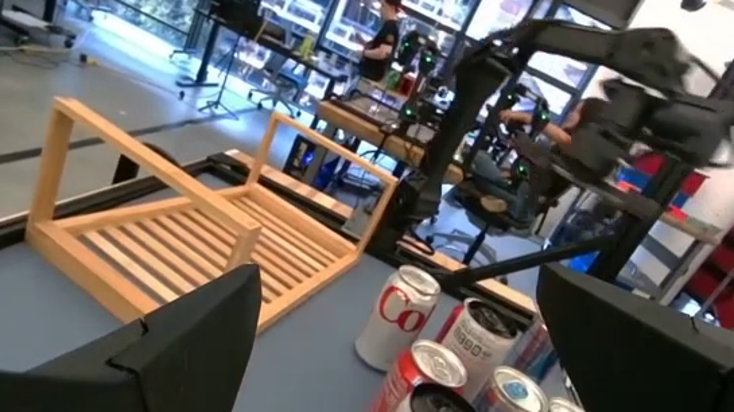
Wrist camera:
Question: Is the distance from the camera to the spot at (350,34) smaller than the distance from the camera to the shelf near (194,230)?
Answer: Nope

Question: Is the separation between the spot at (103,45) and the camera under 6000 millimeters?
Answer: Yep

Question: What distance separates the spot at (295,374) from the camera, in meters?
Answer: 0.450 meters

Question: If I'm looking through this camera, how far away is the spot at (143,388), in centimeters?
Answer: 5.8 centimeters

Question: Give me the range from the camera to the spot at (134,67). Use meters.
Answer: 3.576 meters

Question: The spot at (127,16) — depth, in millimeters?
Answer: 3627 millimeters

